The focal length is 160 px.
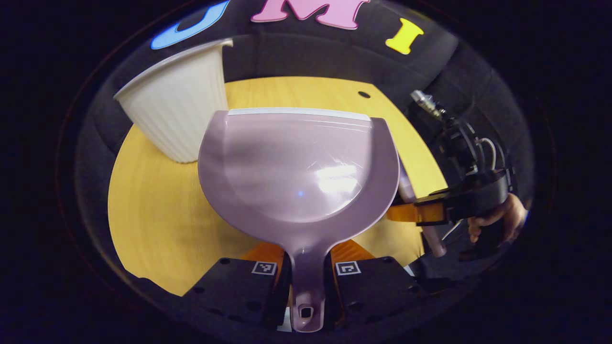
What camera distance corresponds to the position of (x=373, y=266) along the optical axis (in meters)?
0.07

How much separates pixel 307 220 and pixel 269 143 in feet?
0.32

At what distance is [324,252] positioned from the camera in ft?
0.33

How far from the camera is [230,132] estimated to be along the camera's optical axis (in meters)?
0.15

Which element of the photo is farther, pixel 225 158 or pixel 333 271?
pixel 225 158

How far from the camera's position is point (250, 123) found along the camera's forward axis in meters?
0.15

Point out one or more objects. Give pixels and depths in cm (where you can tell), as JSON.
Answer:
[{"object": "empty dustpan", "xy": [299, 167], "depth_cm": 16.0}, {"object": "bin", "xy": [177, 114]}]

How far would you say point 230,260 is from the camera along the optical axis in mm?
75

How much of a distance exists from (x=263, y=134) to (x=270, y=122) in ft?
0.06

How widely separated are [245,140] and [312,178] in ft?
0.29

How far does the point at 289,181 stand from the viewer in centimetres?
15.6

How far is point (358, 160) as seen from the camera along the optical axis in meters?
0.17

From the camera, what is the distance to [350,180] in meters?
0.16

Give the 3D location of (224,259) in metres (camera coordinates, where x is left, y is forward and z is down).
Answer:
(0.052, 0.074, 0.062)

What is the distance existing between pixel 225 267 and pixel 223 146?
134 mm

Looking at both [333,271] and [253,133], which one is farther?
[253,133]

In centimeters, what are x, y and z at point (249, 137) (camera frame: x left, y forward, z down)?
(6.1, 15.3, -4.6)

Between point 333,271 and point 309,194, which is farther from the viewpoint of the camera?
point 309,194
